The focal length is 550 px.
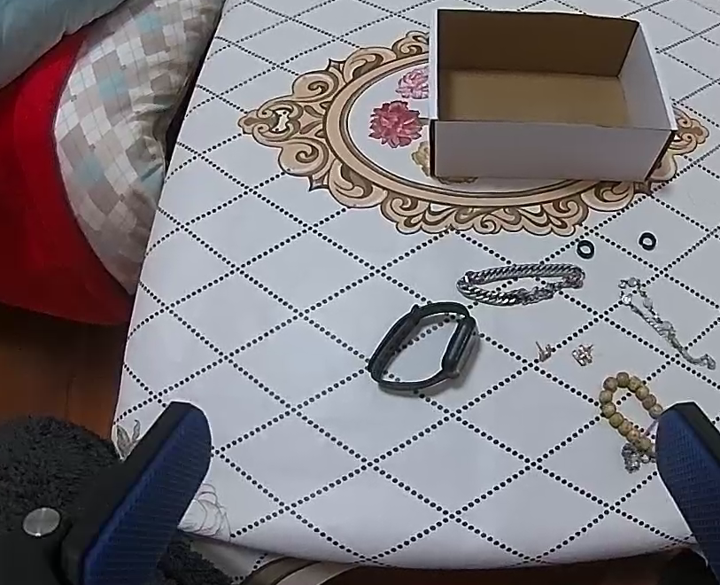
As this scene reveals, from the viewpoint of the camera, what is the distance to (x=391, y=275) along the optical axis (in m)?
0.39

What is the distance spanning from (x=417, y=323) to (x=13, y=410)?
908 millimetres

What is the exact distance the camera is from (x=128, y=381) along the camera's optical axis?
38.4 centimetres

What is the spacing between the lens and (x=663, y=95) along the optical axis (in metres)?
0.34

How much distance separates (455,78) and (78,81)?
0.36 m

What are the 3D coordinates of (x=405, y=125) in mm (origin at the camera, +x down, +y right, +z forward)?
(-138, 36, 434)

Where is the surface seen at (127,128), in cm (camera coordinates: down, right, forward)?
(-14.9, -22.4, 46.7)

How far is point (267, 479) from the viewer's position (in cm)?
35.0

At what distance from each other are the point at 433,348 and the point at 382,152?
16.5cm

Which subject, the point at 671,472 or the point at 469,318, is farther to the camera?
the point at 469,318

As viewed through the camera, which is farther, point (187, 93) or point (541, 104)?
point (187, 93)

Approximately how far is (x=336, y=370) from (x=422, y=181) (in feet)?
0.53

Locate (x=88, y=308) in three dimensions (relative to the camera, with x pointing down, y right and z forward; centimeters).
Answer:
(2.5, -33.4, 60.7)

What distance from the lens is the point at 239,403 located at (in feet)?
1.22

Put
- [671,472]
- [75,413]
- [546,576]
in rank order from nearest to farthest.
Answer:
[671,472] → [546,576] → [75,413]

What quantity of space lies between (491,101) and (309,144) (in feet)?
0.52

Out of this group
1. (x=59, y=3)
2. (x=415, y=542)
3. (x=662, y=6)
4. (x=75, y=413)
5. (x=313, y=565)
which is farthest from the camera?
(x=75, y=413)

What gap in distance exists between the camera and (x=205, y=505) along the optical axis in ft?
1.14

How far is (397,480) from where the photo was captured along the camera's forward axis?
1.116 ft

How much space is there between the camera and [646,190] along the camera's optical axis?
0.39 metres

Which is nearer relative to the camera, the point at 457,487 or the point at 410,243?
the point at 457,487

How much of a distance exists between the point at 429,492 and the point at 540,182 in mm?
246

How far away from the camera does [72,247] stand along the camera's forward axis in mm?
511
